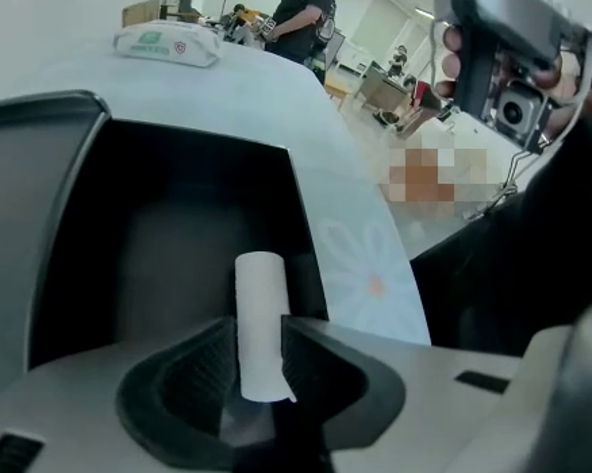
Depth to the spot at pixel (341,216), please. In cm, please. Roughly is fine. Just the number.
22
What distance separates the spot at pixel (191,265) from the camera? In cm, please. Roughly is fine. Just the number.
13
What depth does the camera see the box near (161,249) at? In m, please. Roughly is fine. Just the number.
0.13
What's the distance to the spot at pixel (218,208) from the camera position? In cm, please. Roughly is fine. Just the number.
16
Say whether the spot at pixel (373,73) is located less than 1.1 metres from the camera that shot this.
no
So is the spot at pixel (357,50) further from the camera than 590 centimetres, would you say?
no
